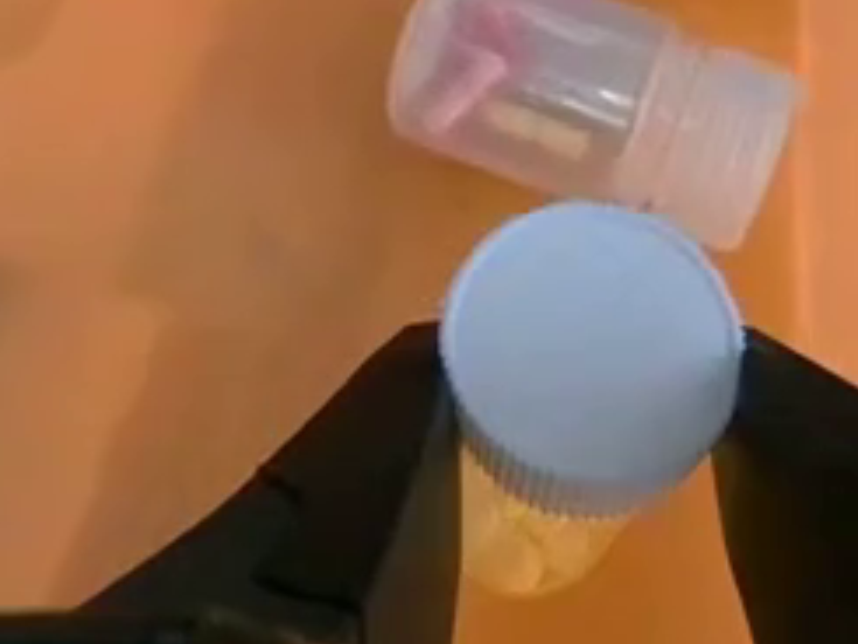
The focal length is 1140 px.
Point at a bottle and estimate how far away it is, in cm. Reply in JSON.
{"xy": [555, 85], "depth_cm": 18.9}
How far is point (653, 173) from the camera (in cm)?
18.4
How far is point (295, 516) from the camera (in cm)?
6.8
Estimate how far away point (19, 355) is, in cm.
17.6
